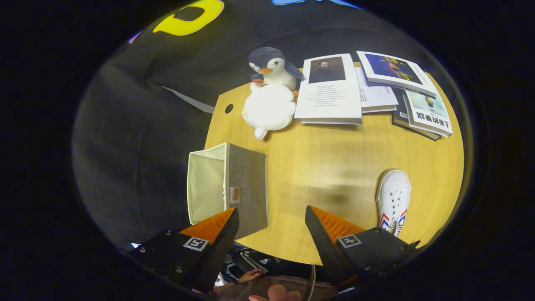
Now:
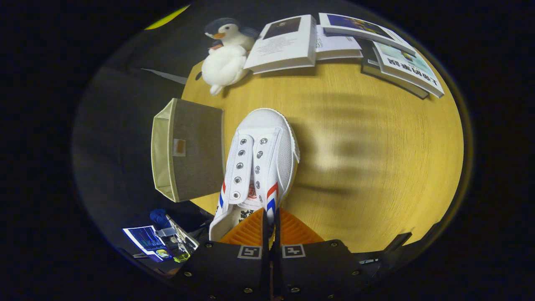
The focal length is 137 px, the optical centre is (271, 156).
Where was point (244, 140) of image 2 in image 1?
moved
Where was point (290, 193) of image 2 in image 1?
hidden
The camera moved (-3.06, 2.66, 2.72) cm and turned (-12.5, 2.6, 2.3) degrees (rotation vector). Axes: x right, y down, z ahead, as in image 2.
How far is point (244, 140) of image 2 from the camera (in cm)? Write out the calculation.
In image 1: it moved, so can't triangulate
Depth by eye: about 16.4 cm
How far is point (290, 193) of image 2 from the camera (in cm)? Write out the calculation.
In image 1: hidden, so can't triangulate
Depth by eye: about 29.0 cm
